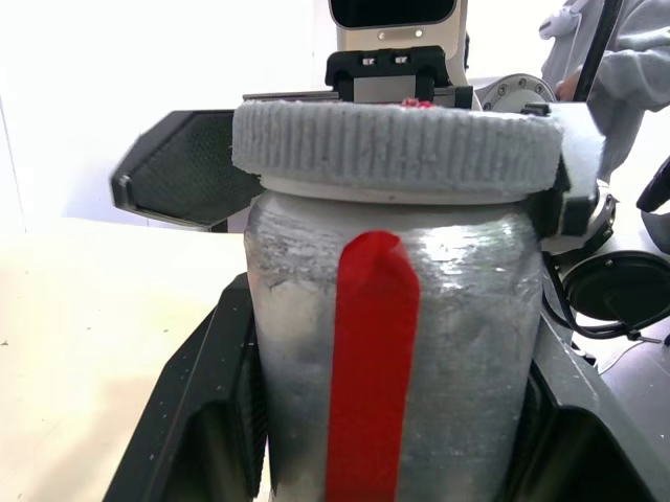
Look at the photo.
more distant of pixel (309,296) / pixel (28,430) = Pixel (28,430)
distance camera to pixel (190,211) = 3.0 inches
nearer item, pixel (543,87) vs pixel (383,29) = Pixel (383,29)
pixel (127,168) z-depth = 2.6 inches
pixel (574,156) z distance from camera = 2.5 inches
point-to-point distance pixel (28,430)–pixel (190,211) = 13.5 inches
